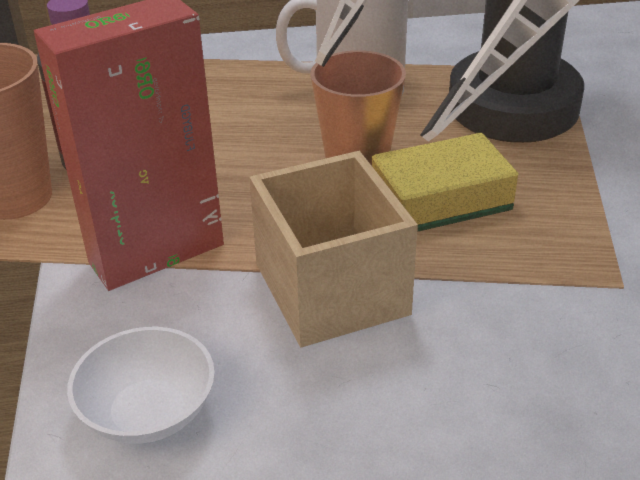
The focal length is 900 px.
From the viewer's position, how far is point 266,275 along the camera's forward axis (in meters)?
0.628

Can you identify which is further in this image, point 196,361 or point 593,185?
point 593,185

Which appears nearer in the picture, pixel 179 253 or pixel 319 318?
pixel 319 318

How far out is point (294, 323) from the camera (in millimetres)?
583

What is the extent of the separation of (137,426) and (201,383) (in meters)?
0.045

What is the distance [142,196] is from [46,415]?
0.154 m

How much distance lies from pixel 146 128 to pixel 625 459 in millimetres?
353

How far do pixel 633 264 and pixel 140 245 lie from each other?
0.351 m

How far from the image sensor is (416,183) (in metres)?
0.664

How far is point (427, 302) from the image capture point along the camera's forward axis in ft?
2.030

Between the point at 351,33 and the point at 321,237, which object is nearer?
the point at 321,237

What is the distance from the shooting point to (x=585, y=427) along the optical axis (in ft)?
1.746

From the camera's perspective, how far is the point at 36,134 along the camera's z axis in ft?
2.196

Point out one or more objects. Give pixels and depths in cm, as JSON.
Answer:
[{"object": "cup", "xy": [361, 112], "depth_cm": 68.3}, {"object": "box", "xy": [135, 135], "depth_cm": 57.4}]

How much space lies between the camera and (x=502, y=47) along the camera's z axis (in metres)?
0.744

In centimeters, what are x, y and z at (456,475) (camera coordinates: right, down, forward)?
(7.7, 13.3, 50.7)

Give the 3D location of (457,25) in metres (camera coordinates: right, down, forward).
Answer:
(0.146, -0.227, 0.951)

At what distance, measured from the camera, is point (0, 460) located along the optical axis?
1.672 m
